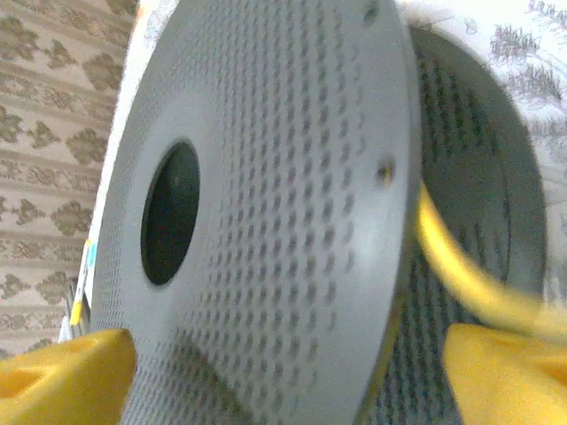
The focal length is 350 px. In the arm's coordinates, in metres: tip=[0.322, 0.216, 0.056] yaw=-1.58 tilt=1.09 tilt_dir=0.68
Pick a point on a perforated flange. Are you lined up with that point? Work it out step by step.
Perforated flange: pixel (290, 95)
Spot straight below the gripper: (290, 344)
Gap right in the image ≈ 0.028 m
Gap up in the image ≈ 0.053 m
Image right, in the arm's axes = (cos(yaw), sin(yaw)) = (cos(-1.58), sin(-1.58)) = (-0.009, -1.000)
Image up, in the arm's axes = (-sin(yaw), cos(yaw)) = (1.000, -0.009)
Move = gap right × image right + gap up × image up = 0.028 × (-0.009, -1.000) + 0.053 × (1.000, -0.009) = (0.053, -0.028) m
Goal = tip + move = (0.322, 0.216) + (0.053, -0.028) = (0.375, 0.188) m
Length of the move = √(0.053² + (-0.028)²) = 0.060 m
Lined up (within 0.02 m)? 0.060 ≥ 0.02, so no
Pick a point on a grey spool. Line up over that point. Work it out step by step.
Grey spool: pixel (479, 167)
Spot straight below the gripper: (290, 344)
Gap right in the image ≈ 0.041 m
Gap up in the image ≈ 0.047 m
Image right, in the arm's axes = (cos(yaw), sin(yaw)) = (cos(-1.58), sin(-1.58)) = (-0.009, -1.000)
Image up, in the arm's axes = (-sin(yaw), cos(yaw)) = (1.000, -0.009)
Move = gap right × image right + gap up × image up = 0.041 × (-0.009, -1.000) + 0.047 × (1.000, -0.009) = (0.047, -0.041) m
Goal = tip + move = (0.322, 0.216) + (0.047, -0.041) = (0.369, 0.175) m
Length of the move = √(0.047² + (-0.041)²) = 0.062 m
Lined up to begin with (within 0.02 m)? 0.062 ≥ 0.02, so no
